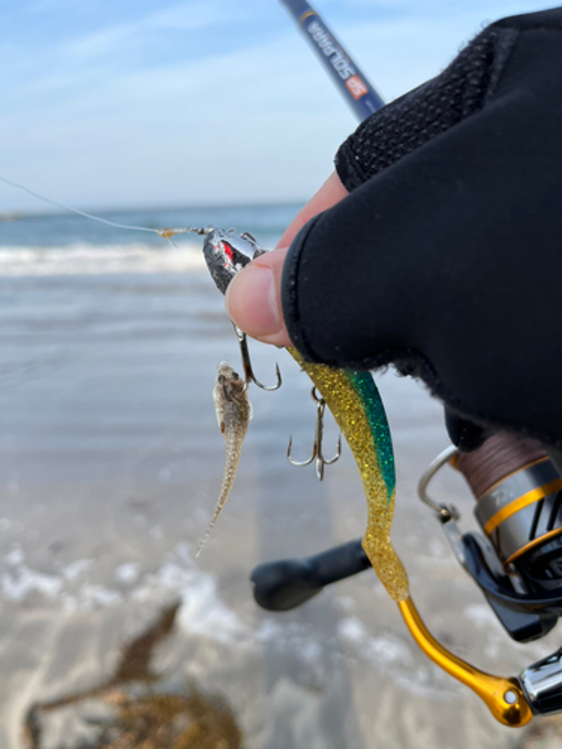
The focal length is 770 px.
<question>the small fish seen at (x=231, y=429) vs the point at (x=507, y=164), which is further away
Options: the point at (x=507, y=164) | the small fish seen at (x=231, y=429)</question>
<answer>the small fish seen at (x=231, y=429)</answer>
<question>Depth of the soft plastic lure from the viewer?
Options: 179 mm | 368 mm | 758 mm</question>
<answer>179 mm</answer>
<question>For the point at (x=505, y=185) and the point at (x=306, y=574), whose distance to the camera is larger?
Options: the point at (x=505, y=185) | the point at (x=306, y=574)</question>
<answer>the point at (x=306, y=574)</answer>
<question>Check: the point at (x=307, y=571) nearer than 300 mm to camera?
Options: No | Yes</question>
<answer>Yes</answer>
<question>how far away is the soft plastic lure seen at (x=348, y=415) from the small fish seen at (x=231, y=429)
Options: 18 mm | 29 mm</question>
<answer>29 mm</answer>
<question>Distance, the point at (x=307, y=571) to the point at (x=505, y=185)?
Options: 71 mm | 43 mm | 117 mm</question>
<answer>117 mm</answer>
